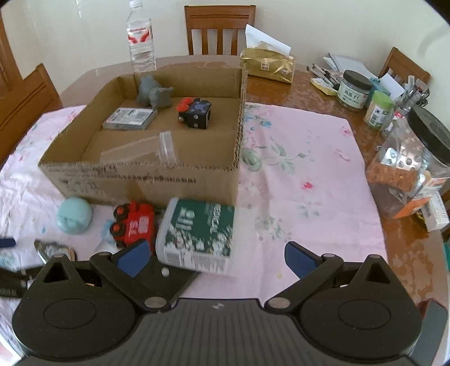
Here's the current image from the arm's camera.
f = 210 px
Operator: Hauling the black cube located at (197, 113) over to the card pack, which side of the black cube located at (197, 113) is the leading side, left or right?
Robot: left
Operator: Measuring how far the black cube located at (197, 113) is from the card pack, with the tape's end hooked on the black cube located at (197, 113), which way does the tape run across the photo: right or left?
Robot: left
